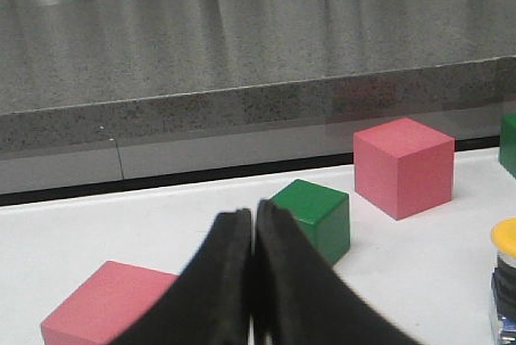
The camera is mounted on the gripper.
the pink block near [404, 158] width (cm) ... 8.2
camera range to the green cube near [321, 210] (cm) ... 40.3
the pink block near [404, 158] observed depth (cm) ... 44.9
